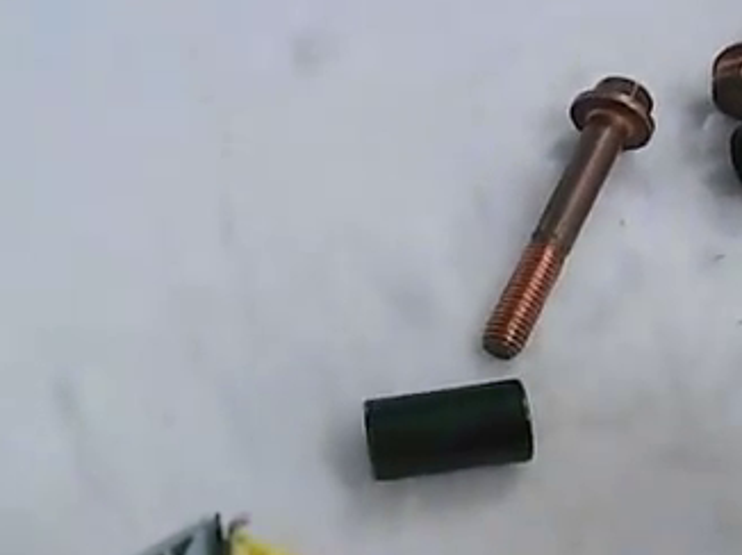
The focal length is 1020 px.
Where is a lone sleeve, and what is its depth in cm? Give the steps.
Location: (449, 428)
Edge pixels: (366, 441), (531, 419)
Size in pixels = sqrt((531 - 366)^2 + (441 - 419)^2) = 166 px
True size ≈ 3.4 cm
Distance = focal length * true size / size in pixels = 1020 * 3.4 / 166 = 20.9 cm
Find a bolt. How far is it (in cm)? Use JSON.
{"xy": [567, 219], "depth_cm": 23.3}
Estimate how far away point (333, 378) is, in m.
0.234
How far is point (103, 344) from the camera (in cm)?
24.8
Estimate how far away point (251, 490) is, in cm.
22.5
